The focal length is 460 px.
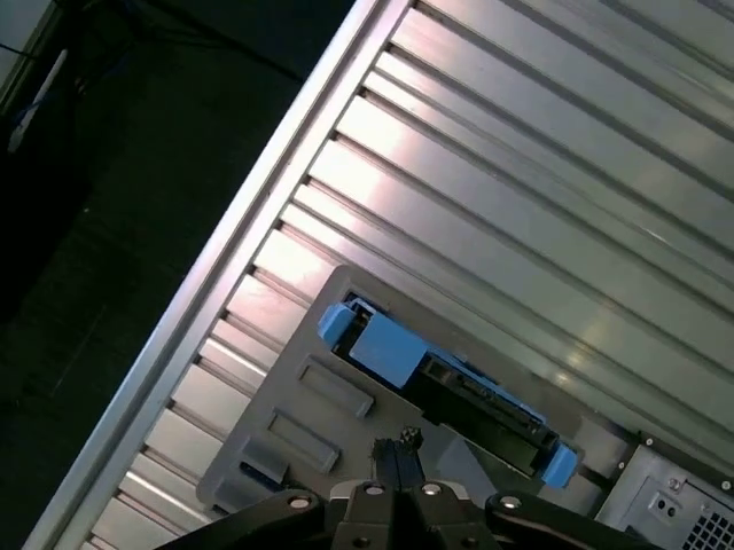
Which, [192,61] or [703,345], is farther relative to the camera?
[192,61]

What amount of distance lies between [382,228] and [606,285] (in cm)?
17.5

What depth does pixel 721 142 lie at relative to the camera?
1.120 ft

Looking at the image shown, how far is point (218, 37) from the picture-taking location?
107.4 cm

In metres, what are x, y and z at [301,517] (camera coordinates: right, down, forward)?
(-0.014, 0.052, 0.100)

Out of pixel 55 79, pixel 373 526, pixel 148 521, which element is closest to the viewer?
pixel 373 526

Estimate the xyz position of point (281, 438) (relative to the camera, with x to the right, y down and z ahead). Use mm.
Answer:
(-60, 112, 324)

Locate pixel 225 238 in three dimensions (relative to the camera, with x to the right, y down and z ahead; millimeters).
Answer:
(-106, -32, 342)

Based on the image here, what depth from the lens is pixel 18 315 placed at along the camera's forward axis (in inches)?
43.51

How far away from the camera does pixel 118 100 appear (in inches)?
44.17

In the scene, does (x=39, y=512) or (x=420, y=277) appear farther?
(x=39, y=512)

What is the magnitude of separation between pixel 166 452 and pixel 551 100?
0.395m

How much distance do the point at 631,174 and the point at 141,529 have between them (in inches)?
18.05

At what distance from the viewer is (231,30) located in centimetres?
112.9

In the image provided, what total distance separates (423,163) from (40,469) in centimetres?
126.7

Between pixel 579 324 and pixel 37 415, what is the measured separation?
1268mm

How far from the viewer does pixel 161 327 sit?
34.1 centimetres

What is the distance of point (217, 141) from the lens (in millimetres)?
1112

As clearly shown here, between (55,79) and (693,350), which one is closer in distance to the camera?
(693,350)

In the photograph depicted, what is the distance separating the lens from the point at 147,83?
1.121m

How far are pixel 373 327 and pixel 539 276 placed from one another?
0.205 m

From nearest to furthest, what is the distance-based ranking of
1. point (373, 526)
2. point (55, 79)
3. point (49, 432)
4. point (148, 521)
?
point (373, 526) < point (148, 521) < point (55, 79) < point (49, 432)

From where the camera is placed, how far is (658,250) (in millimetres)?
343
